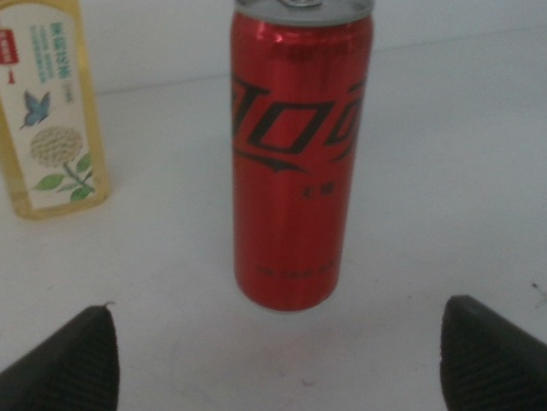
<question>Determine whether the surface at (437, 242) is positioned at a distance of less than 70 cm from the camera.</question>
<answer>Yes.</answer>
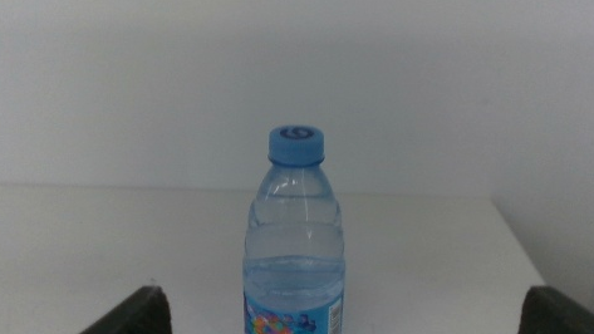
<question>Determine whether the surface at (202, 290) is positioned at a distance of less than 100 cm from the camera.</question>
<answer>Yes.</answer>
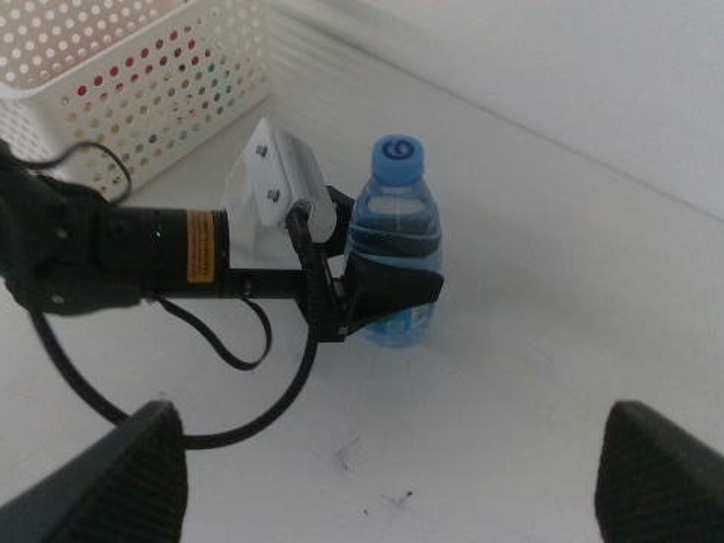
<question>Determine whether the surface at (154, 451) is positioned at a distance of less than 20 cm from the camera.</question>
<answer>Yes.</answer>
